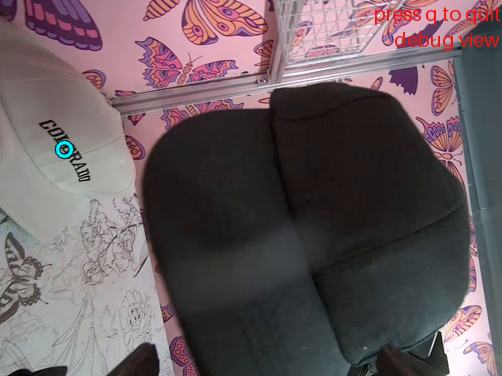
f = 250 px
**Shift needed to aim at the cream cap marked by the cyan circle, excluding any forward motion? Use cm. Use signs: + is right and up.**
-24.6, 1.5

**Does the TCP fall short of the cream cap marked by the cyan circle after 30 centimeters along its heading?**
no

